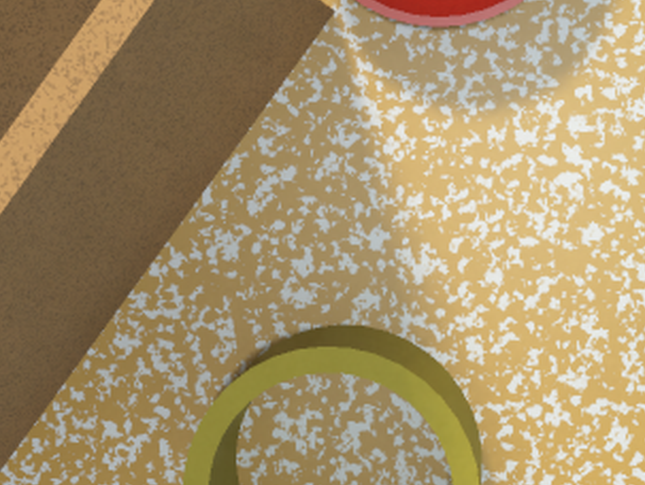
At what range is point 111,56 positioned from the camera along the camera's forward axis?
281mm

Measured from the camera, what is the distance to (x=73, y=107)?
28.3cm

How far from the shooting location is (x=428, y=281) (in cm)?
49.8

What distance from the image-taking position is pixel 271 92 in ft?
1.606

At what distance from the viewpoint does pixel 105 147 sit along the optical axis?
32.8cm
